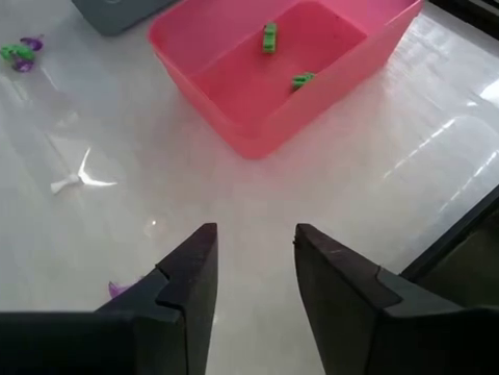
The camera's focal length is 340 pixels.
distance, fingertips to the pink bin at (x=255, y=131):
4.9 in
